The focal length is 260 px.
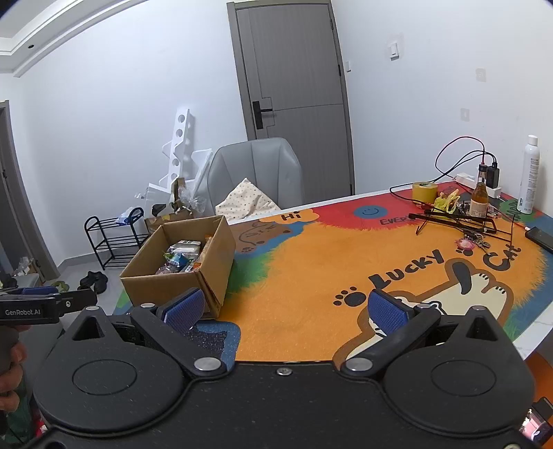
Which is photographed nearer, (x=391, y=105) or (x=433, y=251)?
(x=433, y=251)

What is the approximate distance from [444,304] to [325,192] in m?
2.052

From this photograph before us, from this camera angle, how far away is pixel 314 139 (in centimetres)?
212.2

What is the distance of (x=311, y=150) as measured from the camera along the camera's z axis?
7.080 feet

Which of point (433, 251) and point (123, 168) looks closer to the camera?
point (433, 251)

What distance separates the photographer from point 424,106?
1058mm

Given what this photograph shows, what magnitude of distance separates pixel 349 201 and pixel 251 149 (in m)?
0.731

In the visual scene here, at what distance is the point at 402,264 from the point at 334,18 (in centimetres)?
224.6

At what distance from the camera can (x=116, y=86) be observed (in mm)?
1628

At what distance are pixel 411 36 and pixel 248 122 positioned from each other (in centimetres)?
141.3

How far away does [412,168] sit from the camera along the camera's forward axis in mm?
1319

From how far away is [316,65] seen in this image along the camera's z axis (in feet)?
6.064

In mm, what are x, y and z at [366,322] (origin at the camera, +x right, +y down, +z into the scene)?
(122, 138, 349)

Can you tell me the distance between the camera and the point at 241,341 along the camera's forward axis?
352 millimetres

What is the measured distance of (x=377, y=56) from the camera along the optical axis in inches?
51.65

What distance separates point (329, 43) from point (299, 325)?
224.9 centimetres

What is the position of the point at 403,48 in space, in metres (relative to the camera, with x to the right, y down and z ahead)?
(0.646, -0.971, 1.034)

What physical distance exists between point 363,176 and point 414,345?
7.024ft

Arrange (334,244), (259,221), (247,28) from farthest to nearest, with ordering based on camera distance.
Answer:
1. (247,28)
2. (259,221)
3. (334,244)

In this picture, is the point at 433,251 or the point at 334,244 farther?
the point at 334,244

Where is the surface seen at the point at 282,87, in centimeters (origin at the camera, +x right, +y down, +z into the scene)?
(-1.0, -115.2, 189.7)

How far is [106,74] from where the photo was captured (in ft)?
5.095

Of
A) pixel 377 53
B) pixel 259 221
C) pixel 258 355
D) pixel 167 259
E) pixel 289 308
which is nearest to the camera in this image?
pixel 258 355
